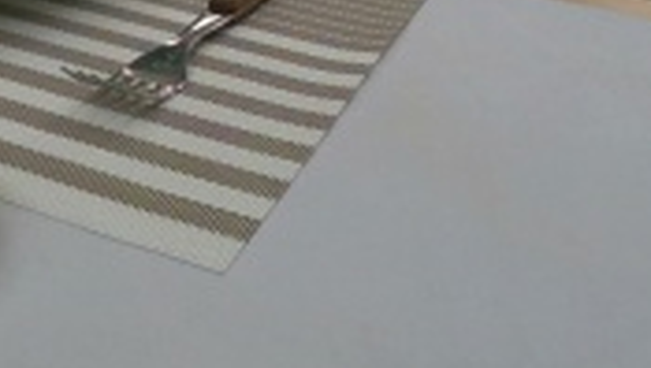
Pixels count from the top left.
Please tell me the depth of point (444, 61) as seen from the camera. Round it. Its depth is about 13 inches.
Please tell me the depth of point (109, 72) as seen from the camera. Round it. Its depth is about 12 inches.
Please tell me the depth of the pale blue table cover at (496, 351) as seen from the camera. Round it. Its depth is about 8 inches.
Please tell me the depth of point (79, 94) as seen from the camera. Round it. Its depth is about 11 inches.
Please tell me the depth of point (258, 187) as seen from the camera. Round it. Its depth is about 10 inches.
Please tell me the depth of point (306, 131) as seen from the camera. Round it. Its depth is about 11 inches.
